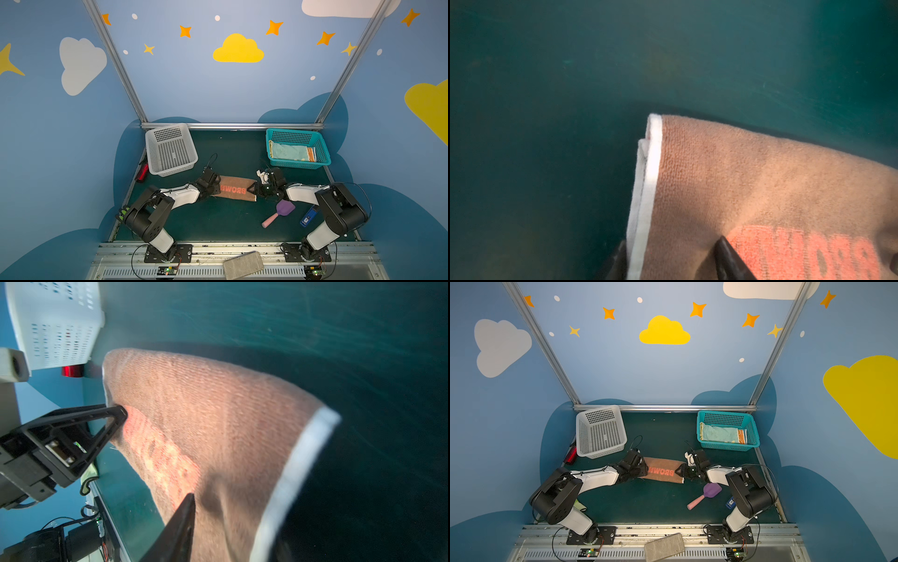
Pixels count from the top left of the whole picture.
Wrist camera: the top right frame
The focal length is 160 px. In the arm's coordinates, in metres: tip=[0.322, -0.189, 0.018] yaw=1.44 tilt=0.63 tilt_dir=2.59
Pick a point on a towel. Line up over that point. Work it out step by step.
Towel: pixel (753, 181)
Going straight down, the gripper lands at: (670, 239)
Error right in the image ≈ 0.050 m
Error up in the image ≈ 0.032 m
Image right, in the arm's axes = (cos(yaw), sin(yaw)) = (cos(1.44), sin(1.44)) = (0.130, 0.991)
Image up, in the arm's axes = (-sin(yaw), cos(yaw)) = (-0.991, 0.130)
Move = error right × image right + error up × image up = 0.050 × (0.130, 0.991) + 0.032 × (-0.991, 0.130) = (-0.025, 0.054) m
Goal = tip + move = (0.322, -0.189) + (-0.025, 0.054) = (0.297, -0.135) m
Length of the move = √((-0.025)² + 0.054²) = 0.060 m
Lined up to begin with (within 0.02 m)? 0.060 ≥ 0.02, so no
